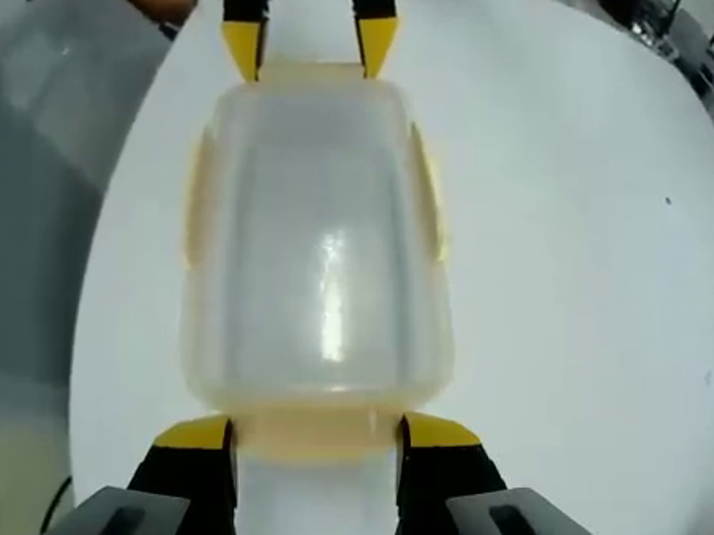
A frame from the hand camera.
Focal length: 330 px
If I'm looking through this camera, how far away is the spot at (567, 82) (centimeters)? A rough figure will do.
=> 31
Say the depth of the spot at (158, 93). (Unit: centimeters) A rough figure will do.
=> 26
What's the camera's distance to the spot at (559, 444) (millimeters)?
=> 176
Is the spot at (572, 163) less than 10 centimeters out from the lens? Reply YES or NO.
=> NO
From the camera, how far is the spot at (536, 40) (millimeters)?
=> 341
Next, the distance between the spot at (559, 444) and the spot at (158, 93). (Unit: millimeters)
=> 453
